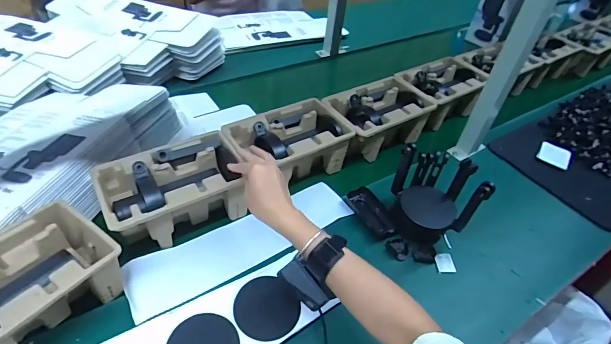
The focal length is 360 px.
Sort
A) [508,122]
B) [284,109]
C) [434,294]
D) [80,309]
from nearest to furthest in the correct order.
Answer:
[80,309] < [434,294] < [284,109] < [508,122]

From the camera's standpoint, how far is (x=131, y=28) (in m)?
0.98

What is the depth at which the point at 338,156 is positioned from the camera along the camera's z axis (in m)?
0.74

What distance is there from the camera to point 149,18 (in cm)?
100.9

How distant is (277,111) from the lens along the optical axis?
0.74m

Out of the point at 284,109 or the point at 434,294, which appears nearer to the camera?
the point at 434,294

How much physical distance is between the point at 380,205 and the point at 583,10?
5.764 feet

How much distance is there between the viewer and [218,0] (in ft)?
4.77

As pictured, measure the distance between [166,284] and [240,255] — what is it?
0.385 feet

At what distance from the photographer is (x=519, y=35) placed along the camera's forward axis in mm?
666

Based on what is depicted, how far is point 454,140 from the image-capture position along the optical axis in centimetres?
86.8

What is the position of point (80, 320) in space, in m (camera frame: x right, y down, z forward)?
(-0.317, 0.209, 0.509)

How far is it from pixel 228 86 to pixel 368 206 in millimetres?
743

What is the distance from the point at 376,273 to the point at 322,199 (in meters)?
0.28

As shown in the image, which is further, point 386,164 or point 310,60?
point 310,60

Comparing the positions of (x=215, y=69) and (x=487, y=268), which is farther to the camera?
(x=215, y=69)

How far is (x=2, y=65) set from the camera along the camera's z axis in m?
0.80

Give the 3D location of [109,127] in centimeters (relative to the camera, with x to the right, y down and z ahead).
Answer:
(-35.6, -8.1, 65.4)

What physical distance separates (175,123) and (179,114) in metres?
0.06

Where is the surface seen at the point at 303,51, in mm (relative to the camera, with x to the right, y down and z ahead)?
(-7, -391, 1173)

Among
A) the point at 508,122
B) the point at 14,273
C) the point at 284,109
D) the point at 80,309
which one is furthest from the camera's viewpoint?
the point at 508,122

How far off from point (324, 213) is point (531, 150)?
0.56 metres

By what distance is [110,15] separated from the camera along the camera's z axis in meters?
1.02
